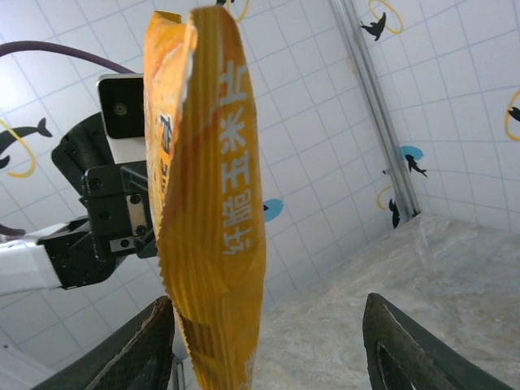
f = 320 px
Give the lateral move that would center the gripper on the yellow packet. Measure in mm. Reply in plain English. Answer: Roughly 13 millimetres left for the yellow packet.
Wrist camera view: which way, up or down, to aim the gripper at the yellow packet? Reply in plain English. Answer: Up, in its own frame.
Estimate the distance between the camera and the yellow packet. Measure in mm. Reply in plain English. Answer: Around 64 millimetres.
